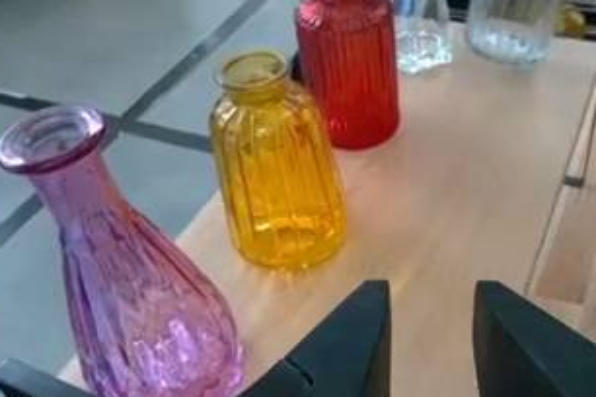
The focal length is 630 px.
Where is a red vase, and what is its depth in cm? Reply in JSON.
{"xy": [345, 18], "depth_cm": 35.7}
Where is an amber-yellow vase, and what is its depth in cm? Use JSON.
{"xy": [267, 129], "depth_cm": 29.2}
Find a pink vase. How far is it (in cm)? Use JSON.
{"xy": [158, 349], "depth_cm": 24.9}
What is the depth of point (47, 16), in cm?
298.9
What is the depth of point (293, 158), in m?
0.304
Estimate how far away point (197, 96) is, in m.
2.370
